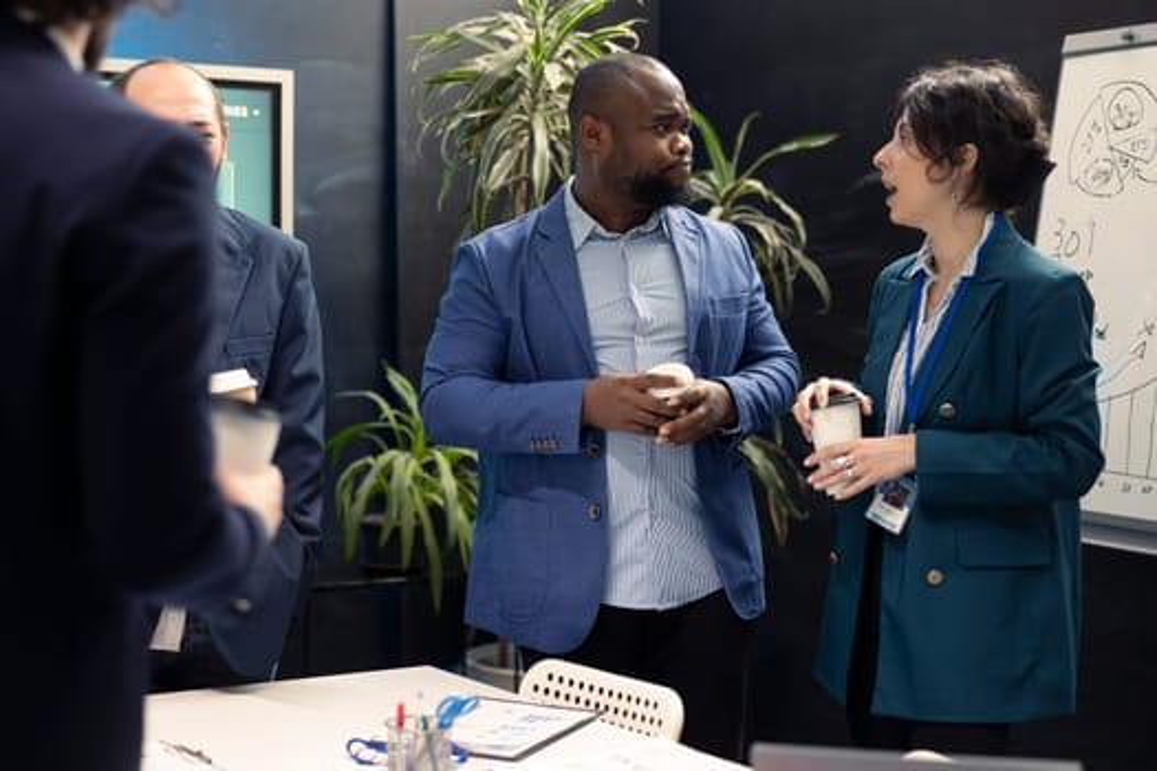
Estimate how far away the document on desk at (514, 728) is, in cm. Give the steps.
Edge pixels: (448, 736), (597, 717)
True span across the view ≈ 22.8 cm
Span in pixels = √((597 − 448)² + (736 − 717)²) = 150 px
Focal length ≈ 1450 px
Depth = focal length × true span ÷ span in pixels = 1450 × 22.8 ÷ 150 = 220.4 cm
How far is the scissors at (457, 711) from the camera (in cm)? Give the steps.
Edge pixels: (437, 727), (477, 697)
True span across the view ≈ 6.5 cm
Span in pixels = √((477 − 437)² + (727 − 697)²) = 50 px
Depth = focal length × true span ÷ span in pixels = 1450 × 6.5 ÷ 50 = 188.5 cm
